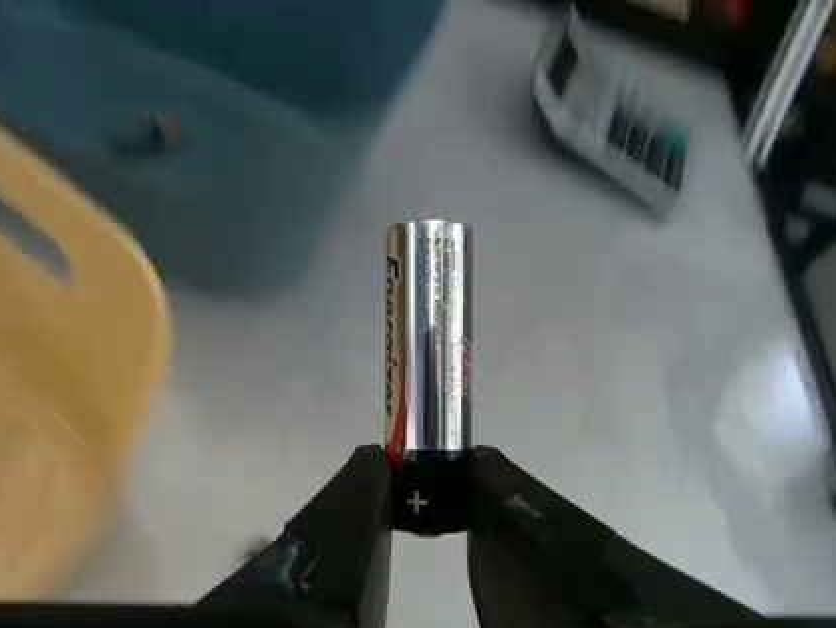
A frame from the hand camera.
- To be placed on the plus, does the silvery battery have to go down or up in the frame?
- Down.
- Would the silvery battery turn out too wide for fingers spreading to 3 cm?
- No.
